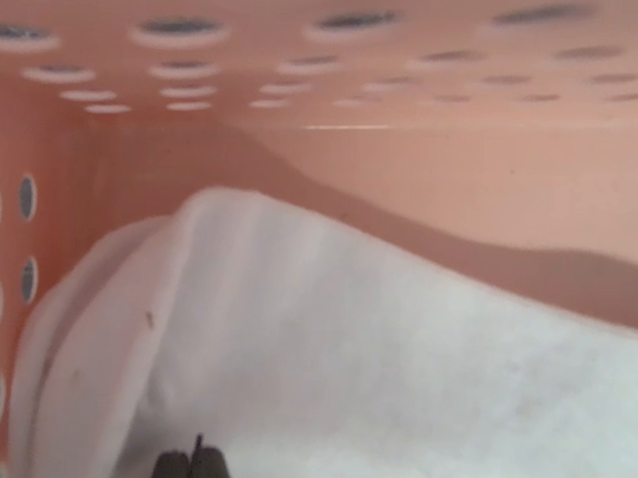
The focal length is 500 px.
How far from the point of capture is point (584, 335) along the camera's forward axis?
0.403ft

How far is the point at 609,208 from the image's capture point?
0.126m

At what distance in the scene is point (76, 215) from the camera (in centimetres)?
10.2

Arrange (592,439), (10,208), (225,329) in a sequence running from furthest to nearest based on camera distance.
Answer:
(592,439) → (225,329) → (10,208)

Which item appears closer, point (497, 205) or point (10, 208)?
point (10, 208)

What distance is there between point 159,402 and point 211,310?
1.9cm

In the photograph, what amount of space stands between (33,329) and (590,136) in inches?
4.73

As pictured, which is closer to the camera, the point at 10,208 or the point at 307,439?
the point at 10,208

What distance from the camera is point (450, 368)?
118 millimetres

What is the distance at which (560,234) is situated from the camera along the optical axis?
0.125 meters

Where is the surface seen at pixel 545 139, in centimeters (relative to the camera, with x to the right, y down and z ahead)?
(4.4, -2.0, 12.1)

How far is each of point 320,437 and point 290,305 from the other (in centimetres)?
2.6

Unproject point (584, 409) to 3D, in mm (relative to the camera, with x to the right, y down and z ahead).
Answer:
(50, 32, 124)

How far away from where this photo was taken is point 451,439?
0.388 feet

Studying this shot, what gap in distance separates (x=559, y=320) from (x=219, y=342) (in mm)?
70

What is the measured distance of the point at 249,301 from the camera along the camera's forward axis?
4.06 inches

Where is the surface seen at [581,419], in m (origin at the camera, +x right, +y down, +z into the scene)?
(0.050, 0.034, 0.124)

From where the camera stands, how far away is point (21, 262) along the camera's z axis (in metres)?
0.086

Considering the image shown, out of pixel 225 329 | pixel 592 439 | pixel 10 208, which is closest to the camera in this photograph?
pixel 10 208

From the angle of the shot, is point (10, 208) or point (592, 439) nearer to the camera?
point (10, 208)

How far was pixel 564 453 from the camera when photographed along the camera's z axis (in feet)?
0.404
